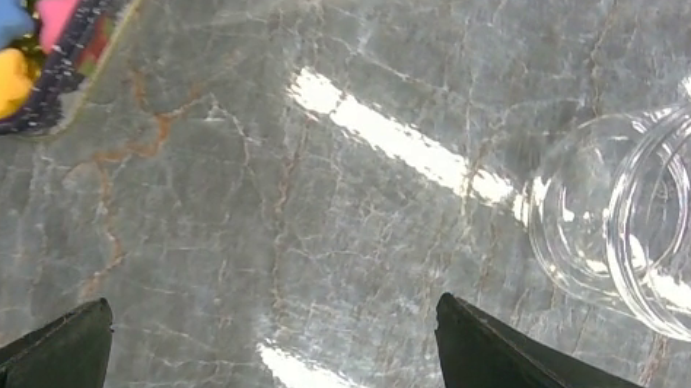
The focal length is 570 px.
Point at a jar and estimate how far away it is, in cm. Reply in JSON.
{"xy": [630, 196], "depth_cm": 24.2}
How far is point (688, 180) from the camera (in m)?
0.25
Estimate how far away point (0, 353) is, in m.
0.10
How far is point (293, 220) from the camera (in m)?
0.22
